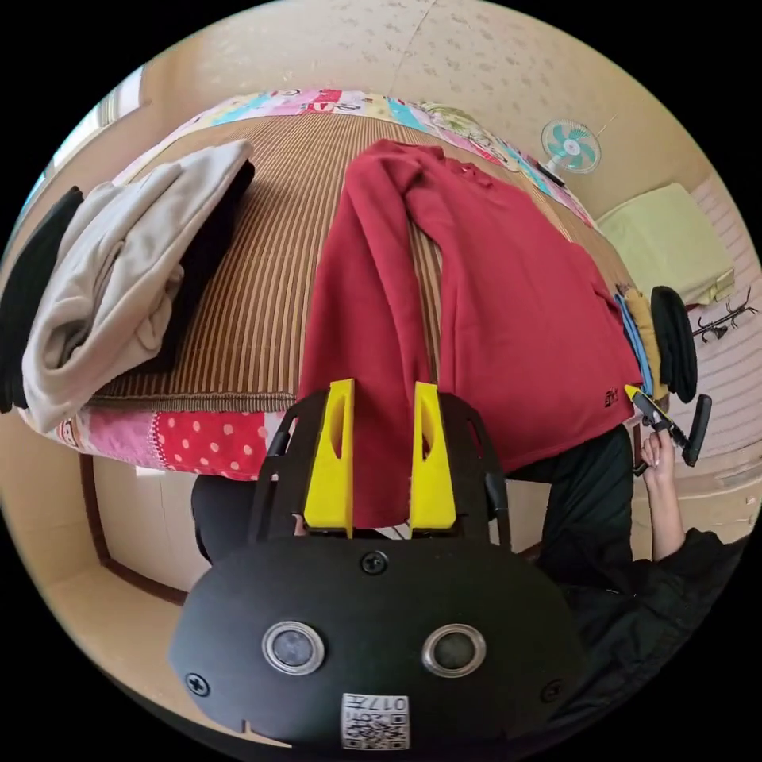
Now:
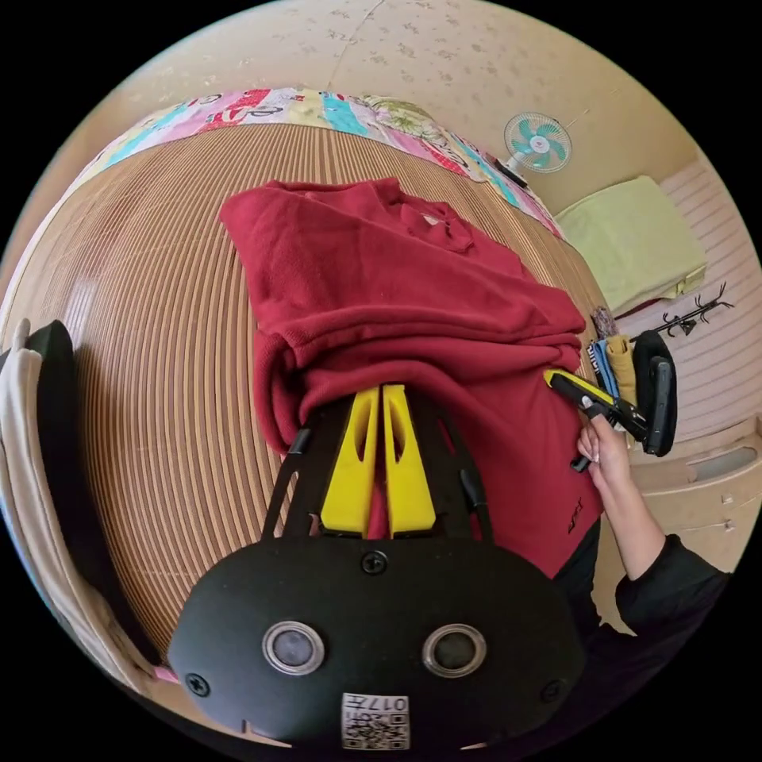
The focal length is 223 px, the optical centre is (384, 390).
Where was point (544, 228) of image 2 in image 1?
[576, 217]
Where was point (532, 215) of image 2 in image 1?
[563, 203]
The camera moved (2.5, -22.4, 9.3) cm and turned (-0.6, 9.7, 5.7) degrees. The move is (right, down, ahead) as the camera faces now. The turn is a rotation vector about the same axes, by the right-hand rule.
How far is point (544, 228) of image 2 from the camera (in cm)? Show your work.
In image 1: (576, 217)
Lens distortion: too large to triangulate
Estimated depth ≈ 67.6 cm
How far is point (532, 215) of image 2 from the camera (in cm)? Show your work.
In image 1: (563, 203)
Lens distortion: too large to triangulate
Estimated depth ≈ 66.6 cm
